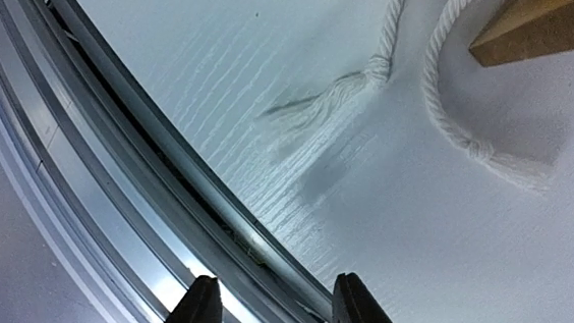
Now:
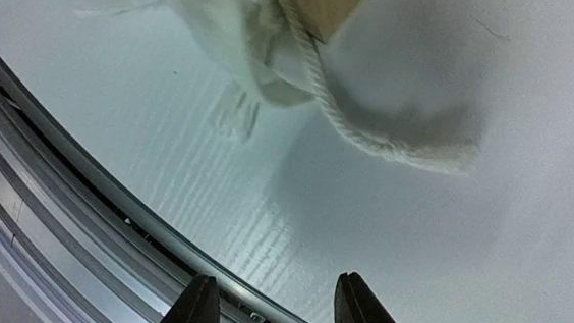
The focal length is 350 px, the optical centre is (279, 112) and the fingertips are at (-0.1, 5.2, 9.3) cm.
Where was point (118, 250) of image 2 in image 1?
[151, 189]
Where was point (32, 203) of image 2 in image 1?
[68, 130]
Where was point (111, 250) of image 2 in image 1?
[144, 188]
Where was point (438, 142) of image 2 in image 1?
[521, 152]
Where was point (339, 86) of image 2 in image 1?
[446, 73]
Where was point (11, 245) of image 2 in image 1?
[36, 171]
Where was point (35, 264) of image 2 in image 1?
[59, 195]
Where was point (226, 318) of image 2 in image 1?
[238, 267]
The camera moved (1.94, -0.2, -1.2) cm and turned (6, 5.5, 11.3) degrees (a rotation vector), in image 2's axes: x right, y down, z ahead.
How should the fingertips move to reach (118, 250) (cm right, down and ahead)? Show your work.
Match in image 1: (151, 189)
Lens distortion: too large to triangulate
Depth ≈ 15.0 cm
Right of the camera ≈ -7.9 cm
Down from the camera ≈ 6.7 cm
From the fingertips = (right, down, depth) − fingertips = (-7.9, 6.7, 15.0) − (-0.1, 5.2, 9.3) = (-7.8, 1.5, 5.7) cm
If I closed now, would that point be between the fingertips? no
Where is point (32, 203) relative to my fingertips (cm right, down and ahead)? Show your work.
Match in image 1: (68, 130)
Lens distortion: too large to triangulate
Depth ≈ 15.7 cm
Right of the camera ≈ -13.8 cm
Down from the camera ≈ 5.0 cm
From the fingertips = (right, down, depth) − fingertips = (-13.8, 5.0, 15.7) − (-0.1, 5.2, 9.3) = (-13.7, -0.2, 6.4) cm
If I closed now, would that point be between the fingertips? no
